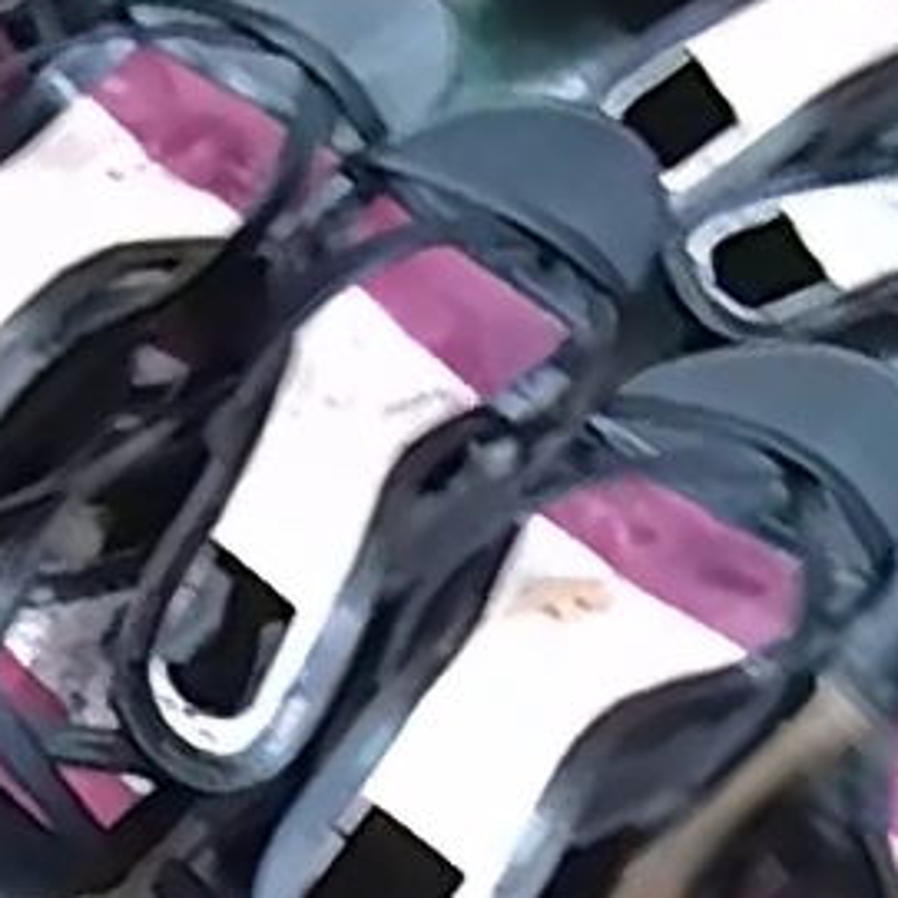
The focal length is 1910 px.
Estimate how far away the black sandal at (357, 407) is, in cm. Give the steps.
Opposite edges: (578, 106), (162, 775)
Actual size ≈ 21.0 cm
Size in pixels = √((578 - 162)² + (775 - 106)²) = 788 px
Depth = focal length × actual size / size in pixels = 1910 × 21.0 / 788 = 50.9 cm
